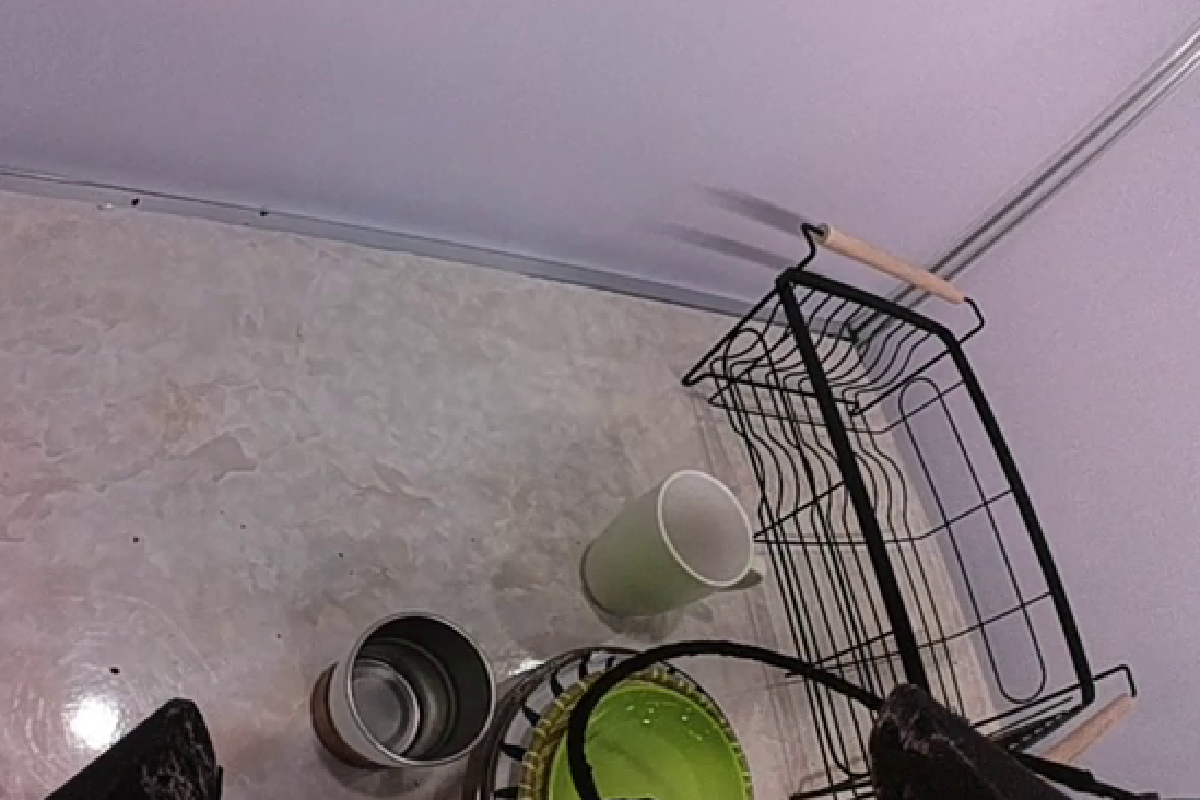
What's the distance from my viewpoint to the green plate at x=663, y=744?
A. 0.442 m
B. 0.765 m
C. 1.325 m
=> A
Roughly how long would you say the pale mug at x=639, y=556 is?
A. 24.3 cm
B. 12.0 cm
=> B
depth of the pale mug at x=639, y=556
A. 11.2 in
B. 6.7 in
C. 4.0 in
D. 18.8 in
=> D
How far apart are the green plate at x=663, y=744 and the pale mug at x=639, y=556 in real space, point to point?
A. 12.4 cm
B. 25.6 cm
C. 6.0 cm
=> A
